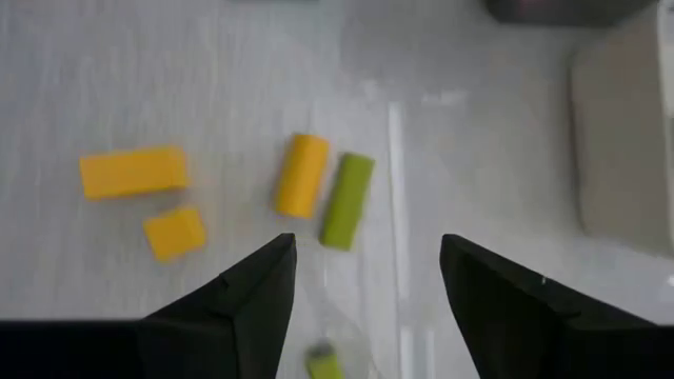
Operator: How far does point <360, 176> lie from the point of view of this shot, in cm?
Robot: Maybe 26.9 cm.
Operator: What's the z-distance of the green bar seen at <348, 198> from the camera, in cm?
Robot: Its depth is about 26.8 cm.
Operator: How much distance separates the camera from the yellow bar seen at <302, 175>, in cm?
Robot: Roughly 24.8 cm from the viewpoint.
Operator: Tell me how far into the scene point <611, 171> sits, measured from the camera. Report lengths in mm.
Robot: Its depth is about 282 mm.
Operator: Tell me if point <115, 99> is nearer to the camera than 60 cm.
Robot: yes
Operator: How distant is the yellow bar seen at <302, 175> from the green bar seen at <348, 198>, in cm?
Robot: I'd say 4.3 cm.
